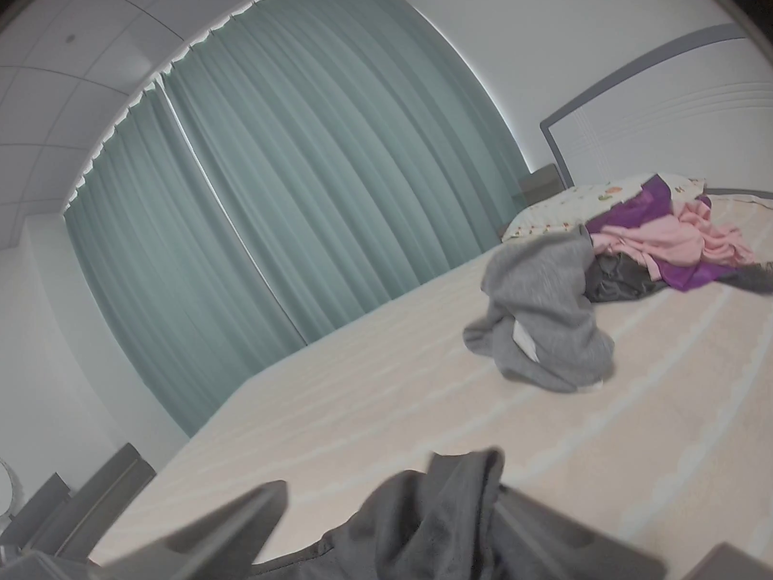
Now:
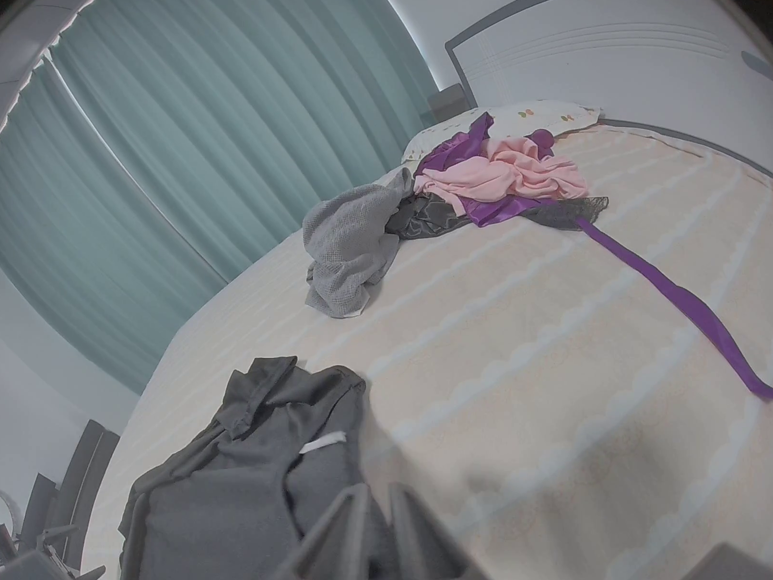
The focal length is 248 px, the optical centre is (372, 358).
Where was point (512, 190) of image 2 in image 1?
[701, 253]
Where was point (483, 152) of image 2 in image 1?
[672, 212]
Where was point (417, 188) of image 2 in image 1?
[599, 247]
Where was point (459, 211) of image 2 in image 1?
[654, 274]
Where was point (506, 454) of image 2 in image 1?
out of view
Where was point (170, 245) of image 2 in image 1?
[256, 296]
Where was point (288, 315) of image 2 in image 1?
[447, 384]
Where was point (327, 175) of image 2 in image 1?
[423, 251]
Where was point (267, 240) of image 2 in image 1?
[355, 309]
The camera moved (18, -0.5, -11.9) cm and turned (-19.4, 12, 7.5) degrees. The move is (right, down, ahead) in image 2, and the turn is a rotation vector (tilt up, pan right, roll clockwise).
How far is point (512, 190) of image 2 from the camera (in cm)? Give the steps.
Match in image 1: (701, 253)
Lens distortion: too large to triangulate
Depth: about 29.2 cm
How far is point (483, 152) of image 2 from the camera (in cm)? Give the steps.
Match in image 1: (672, 212)
Lens distortion: too large to triangulate
Depth: about 28.3 cm
